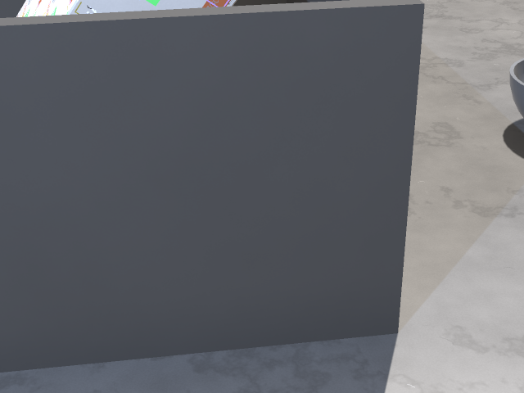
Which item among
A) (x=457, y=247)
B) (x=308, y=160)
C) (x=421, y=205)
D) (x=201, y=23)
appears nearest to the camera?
(x=201, y=23)

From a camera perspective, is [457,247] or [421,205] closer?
[457,247]

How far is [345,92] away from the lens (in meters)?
0.322

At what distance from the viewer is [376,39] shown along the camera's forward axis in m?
0.313

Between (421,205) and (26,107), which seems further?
(421,205)

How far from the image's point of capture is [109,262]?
346 millimetres

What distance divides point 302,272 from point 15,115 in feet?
0.493

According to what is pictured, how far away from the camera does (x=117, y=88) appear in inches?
12.15

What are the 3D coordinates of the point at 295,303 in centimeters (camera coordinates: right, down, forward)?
(1.7, 5.3, 37.1)

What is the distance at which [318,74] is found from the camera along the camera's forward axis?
12.48 inches

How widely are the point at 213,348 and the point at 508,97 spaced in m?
0.433

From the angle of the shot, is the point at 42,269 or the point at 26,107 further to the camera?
the point at 42,269

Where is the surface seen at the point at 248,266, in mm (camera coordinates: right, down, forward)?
(-6, 33, 357)

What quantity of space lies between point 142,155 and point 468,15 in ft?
2.378

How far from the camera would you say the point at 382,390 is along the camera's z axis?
351 mm

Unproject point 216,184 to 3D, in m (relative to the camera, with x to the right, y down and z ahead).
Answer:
(-0.020, -0.005, 0.335)

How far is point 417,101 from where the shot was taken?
0.682 meters

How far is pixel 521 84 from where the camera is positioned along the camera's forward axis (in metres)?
0.568

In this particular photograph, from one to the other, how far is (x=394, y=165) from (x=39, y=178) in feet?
0.516

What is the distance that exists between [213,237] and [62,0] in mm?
136

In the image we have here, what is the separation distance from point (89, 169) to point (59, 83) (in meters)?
0.040

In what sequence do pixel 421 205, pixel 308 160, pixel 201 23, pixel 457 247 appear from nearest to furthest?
pixel 201 23 → pixel 308 160 → pixel 457 247 → pixel 421 205

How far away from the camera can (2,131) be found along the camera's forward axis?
311 millimetres
